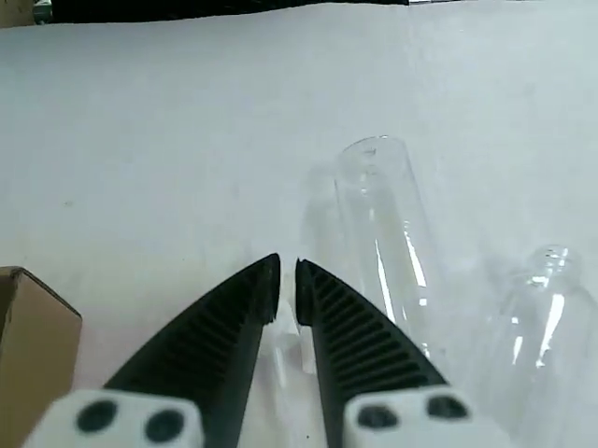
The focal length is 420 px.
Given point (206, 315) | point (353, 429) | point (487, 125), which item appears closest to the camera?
point (353, 429)

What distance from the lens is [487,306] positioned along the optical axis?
7.64 inches

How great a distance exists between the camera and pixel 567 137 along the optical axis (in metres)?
0.24

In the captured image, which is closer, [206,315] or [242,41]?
[206,315]

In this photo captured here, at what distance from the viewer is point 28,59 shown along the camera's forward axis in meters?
0.33

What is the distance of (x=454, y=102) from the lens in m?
0.27

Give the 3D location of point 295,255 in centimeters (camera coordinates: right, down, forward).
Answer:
(0.1, 1.9, 21.6)

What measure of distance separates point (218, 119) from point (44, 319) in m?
0.16

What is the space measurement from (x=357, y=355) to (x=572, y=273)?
0.16 meters

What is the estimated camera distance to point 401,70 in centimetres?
29.0

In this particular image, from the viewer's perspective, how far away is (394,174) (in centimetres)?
24.1

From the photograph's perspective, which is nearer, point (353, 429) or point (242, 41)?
point (353, 429)

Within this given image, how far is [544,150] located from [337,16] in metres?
0.18

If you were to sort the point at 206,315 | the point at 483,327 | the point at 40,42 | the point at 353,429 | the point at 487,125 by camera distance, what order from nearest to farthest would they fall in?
1. the point at 353,429
2. the point at 206,315
3. the point at 483,327
4. the point at 487,125
5. the point at 40,42

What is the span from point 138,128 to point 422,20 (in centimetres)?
22.1

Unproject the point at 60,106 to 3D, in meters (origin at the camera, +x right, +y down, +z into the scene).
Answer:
(-0.161, -0.078, 0.295)

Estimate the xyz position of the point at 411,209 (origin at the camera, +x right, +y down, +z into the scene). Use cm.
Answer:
(6.3, -0.5, 22.6)

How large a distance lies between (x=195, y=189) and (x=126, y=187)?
4.2 centimetres

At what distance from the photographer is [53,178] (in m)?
0.26

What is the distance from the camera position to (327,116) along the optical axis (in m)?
0.27

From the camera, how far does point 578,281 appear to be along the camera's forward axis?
0.648ft

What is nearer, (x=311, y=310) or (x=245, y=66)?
(x=311, y=310)

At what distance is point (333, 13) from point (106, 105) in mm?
185
